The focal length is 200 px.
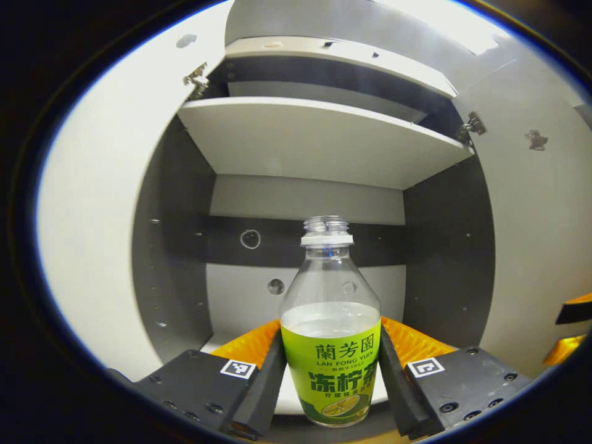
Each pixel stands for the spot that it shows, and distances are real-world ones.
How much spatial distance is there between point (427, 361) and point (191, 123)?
38.8 centimetres

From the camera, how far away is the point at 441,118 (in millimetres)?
293

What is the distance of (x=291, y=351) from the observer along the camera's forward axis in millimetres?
98

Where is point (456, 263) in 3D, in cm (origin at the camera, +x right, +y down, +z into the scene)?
(29.9, 9.0, 27.6)

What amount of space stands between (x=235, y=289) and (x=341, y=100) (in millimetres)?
533

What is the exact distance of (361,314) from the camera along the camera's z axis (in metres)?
0.094

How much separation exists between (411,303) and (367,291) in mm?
424

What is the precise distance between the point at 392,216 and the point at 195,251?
0.465 m

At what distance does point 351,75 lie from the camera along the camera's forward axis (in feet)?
0.902

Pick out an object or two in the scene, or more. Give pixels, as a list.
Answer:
- clear uncapped bottle (331, 364)

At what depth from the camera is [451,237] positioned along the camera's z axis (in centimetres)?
29.9

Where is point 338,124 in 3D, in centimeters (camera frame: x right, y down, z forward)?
(5.5, -16.0, 24.9)

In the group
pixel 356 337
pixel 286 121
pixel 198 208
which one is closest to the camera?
pixel 356 337

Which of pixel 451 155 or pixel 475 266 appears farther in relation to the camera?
pixel 451 155

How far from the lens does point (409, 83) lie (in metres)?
0.252

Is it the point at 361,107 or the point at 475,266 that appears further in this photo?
the point at 361,107

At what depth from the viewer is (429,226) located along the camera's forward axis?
369mm

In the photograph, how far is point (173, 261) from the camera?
0.258 meters
